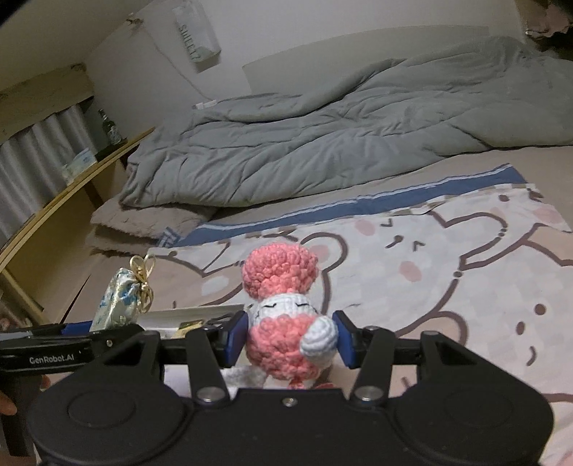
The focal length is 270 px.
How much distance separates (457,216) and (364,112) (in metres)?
0.509

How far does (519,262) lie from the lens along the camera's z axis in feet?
0.951

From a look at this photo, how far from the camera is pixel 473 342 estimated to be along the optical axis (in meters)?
0.249

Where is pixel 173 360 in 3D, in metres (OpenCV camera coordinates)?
(-0.041, 0.045, 0.083)

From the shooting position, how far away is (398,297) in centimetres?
35.9

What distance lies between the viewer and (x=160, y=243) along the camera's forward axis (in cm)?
71.0

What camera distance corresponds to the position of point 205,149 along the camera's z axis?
0.818 meters

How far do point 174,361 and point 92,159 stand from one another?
1215mm

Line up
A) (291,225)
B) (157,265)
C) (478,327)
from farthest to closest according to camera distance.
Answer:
(157,265), (291,225), (478,327)

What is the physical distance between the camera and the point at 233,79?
106.7 centimetres

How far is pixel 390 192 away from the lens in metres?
0.584

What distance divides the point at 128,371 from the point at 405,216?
1.650 feet

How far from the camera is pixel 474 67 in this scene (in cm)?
65.5

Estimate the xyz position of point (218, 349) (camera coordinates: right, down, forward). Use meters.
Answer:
(-0.025, 0.043, 0.092)

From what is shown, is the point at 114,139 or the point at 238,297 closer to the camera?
the point at 238,297

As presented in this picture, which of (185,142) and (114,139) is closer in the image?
(185,142)

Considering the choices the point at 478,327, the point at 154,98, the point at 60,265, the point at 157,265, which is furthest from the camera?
the point at 154,98

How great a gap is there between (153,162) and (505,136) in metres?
1.020

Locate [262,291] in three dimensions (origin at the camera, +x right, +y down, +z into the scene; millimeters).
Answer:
(-15, 36, 163)

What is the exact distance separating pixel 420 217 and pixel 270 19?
1.027 m

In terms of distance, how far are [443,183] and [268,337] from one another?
0.567 m

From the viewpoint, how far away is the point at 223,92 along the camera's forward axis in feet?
3.644
